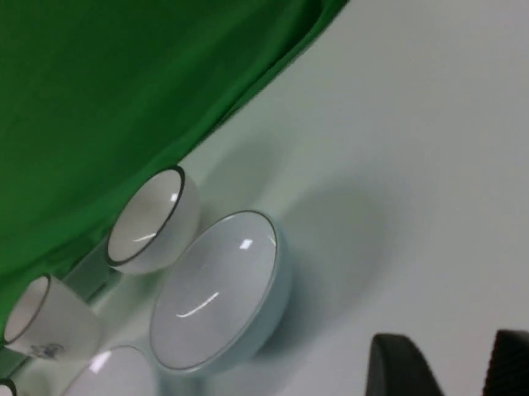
is the cup over 40mm wide
=> yep
